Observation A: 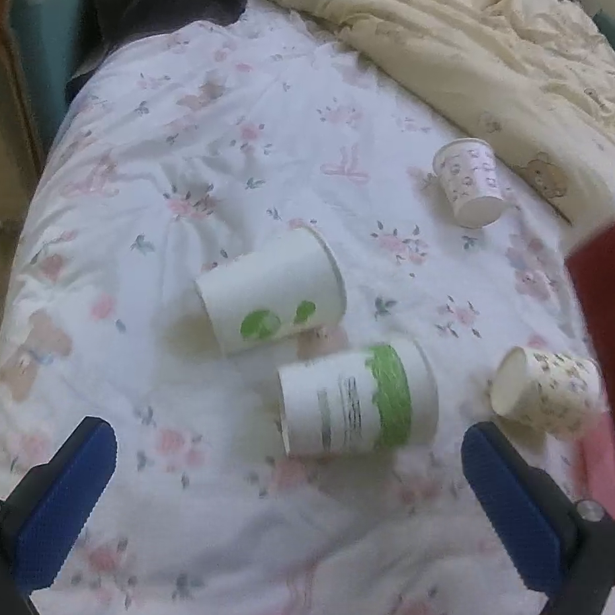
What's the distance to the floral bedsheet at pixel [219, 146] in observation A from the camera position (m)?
0.372 m.
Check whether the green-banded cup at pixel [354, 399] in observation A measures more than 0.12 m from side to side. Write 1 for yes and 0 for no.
0
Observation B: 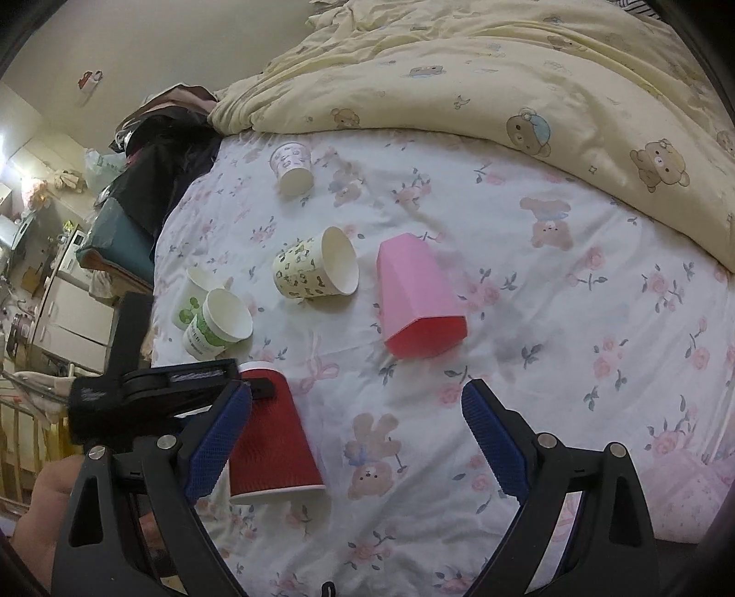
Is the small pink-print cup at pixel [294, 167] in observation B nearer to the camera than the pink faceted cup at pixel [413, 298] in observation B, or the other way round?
The pink faceted cup.
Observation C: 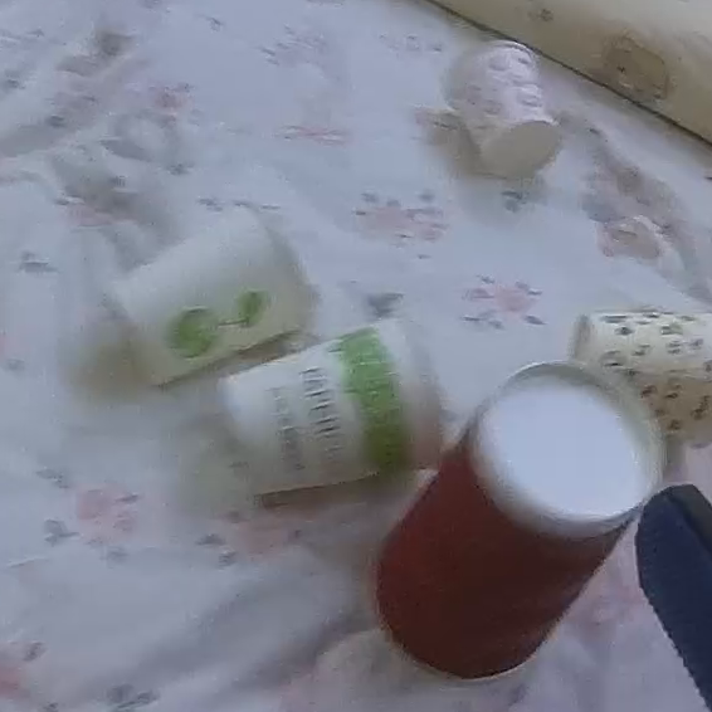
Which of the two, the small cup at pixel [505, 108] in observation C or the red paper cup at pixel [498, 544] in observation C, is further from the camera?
The small cup.
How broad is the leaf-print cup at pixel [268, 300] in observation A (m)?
0.057 m.
